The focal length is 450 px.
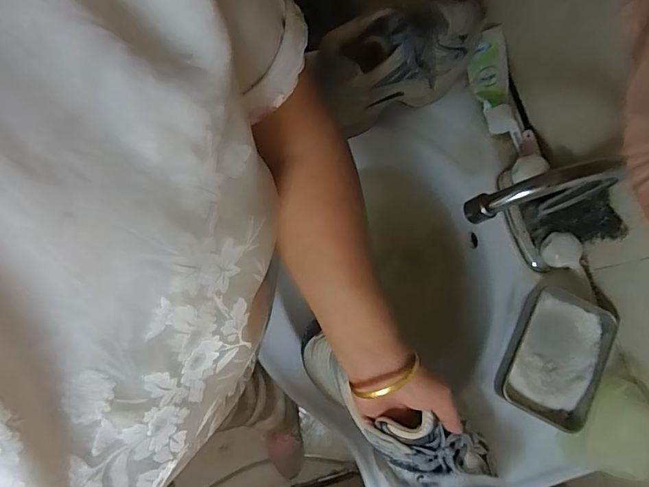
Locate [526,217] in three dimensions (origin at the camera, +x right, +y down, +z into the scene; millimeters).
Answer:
(244, -31, 539)

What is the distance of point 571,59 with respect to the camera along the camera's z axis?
48.8cm

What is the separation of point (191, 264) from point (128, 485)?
11.0 centimetres

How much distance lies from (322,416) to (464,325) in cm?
21.5

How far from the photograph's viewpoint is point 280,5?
0.759 ft

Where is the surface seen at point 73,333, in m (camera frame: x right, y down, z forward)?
(-0.094, 0.033, 0.166)

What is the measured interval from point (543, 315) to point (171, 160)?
0.505 m

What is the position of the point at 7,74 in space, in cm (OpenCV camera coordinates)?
(-8.8, -4.7, 12.4)

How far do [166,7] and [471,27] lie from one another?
19.71 inches

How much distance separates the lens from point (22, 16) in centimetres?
12.1

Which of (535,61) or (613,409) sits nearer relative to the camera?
(613,409)

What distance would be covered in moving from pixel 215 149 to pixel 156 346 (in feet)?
0.296

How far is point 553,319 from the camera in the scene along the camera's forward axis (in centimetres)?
53.7

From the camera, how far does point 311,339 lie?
0.477 m

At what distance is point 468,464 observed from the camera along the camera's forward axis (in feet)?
1.434

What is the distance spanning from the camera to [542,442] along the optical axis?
1.659 feet

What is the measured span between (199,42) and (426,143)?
0.474 meters

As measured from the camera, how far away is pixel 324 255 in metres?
0.338

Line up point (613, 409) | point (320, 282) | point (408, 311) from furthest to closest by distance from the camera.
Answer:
point (408, 311) > point (613, 409) > point (320, 282)

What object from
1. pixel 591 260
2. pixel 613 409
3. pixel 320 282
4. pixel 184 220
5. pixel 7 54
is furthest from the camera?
pixel 591 260

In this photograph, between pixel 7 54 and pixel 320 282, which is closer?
pixel 7 54

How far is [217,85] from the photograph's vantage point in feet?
0.547

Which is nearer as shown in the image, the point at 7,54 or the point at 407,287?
the point at 7,54
